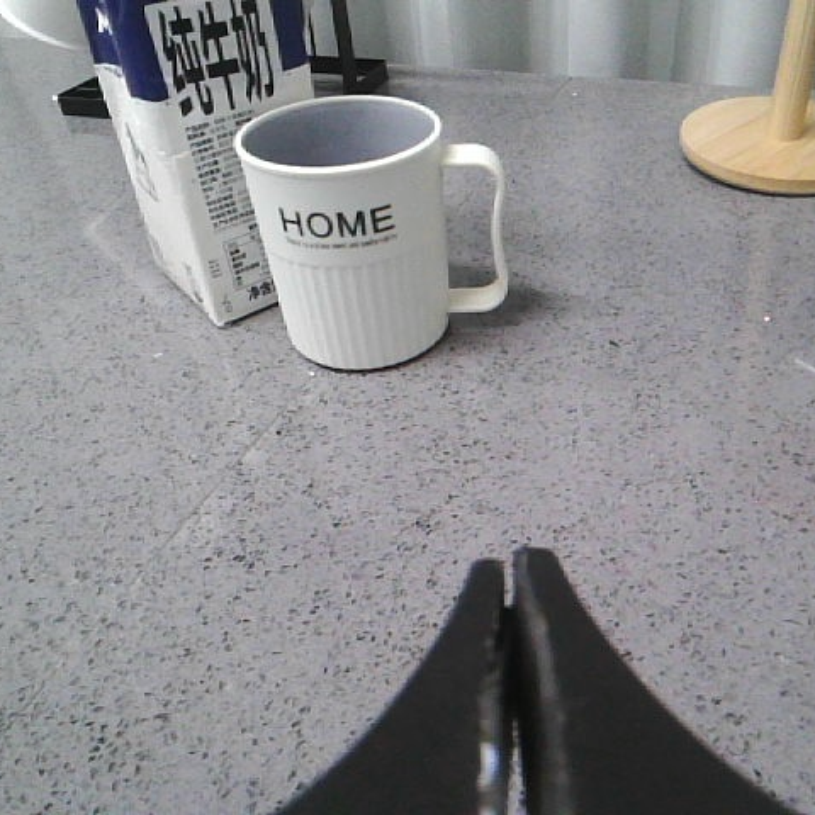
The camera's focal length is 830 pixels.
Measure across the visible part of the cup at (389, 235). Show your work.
Real size ≈ 11.1 cm
Endpoints: (350, 96), (422, 353)
Size in pixels = √((422 − 350)² + (353 − 96)²) = 267 px
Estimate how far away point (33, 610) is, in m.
0.264
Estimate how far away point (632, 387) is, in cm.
34.5
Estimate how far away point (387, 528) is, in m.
0.286
